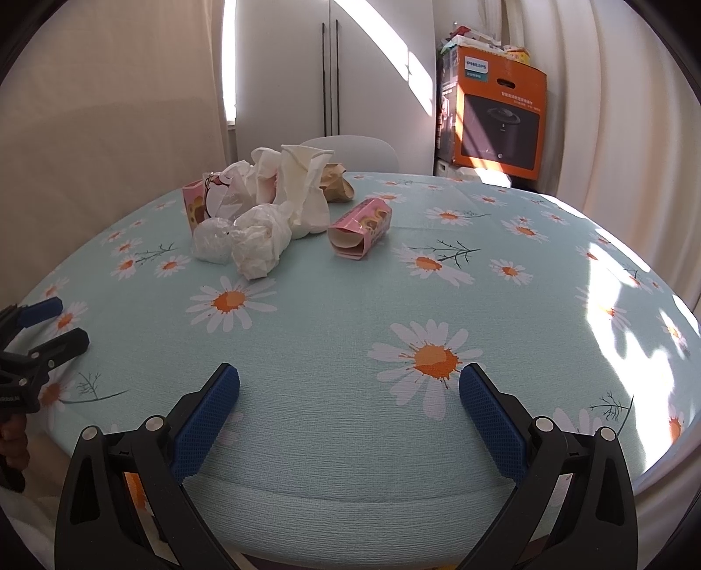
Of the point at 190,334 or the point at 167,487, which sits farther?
the point at 190,334

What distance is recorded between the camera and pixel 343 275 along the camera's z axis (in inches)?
7.64

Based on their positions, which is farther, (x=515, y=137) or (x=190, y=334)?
(x=515, y=137)

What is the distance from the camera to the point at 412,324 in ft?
0.490

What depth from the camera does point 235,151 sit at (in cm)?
117.1

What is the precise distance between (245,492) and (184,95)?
869mm

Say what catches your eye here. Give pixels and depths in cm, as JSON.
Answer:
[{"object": "brown paper scrap", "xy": [337, 183], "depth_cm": 31.2}, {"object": "tissue", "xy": [257, 245], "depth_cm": 17.3}, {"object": "tipped pink carton", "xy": [361, 228], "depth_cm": 20.1}]

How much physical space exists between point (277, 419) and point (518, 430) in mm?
91

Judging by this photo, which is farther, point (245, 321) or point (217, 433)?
point (245, 321)

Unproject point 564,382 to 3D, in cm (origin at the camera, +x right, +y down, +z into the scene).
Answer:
(12.0, 4.8, 10.4)

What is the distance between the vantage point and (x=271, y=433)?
0.097m

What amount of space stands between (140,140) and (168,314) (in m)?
0.549

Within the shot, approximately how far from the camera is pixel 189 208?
247 millimetres

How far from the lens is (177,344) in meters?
0.136

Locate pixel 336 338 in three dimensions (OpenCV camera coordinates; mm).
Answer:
(-4, 24, 142)

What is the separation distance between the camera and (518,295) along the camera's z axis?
0.170 meters

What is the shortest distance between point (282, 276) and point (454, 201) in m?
0.293

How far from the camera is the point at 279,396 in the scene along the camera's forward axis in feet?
0.367
